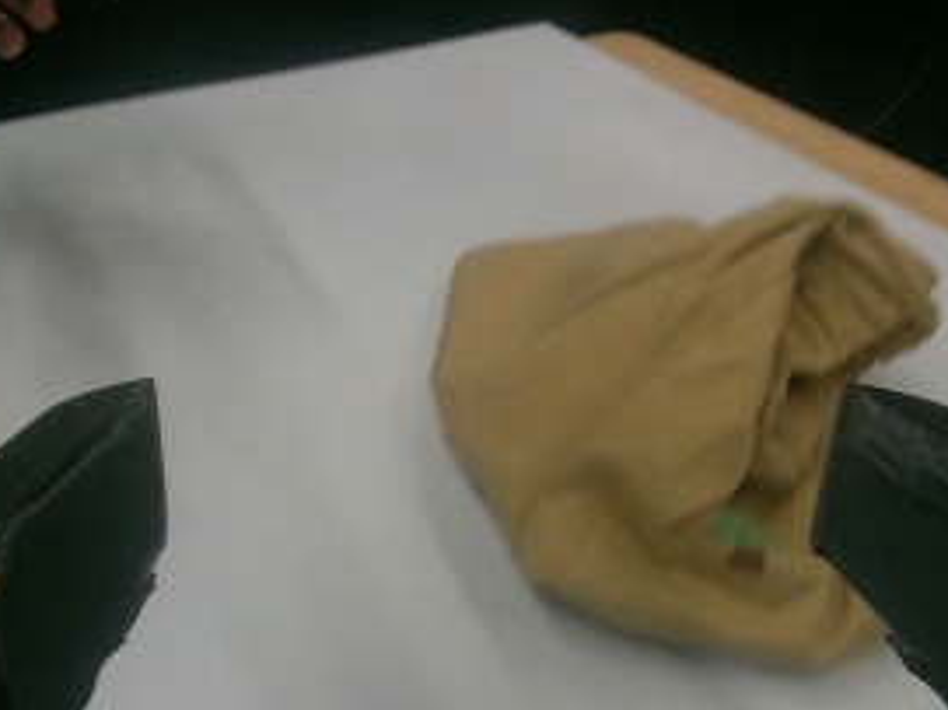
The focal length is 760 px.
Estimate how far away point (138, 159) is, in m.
0.493
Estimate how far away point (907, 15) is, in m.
1.375
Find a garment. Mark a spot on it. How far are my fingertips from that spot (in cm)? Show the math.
Where the fingertips would meet: at (471, 421), depth ≈ 11.2 cm
Garment: at (666, 417), depth ≈ 22.1 cm
Ahead = object depth − fingertip depth = 22.1 − 11.2 = 10.9 cm
Right of the fingertips ≈ 6.5 cm
Down from the fingertips ≈ 0.5 cm
Straight-line distance = √(ahead² + right² + down²) = √(10.9² + 6.5² + 0.5²) = 12.7 cm
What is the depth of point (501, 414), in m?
0.259
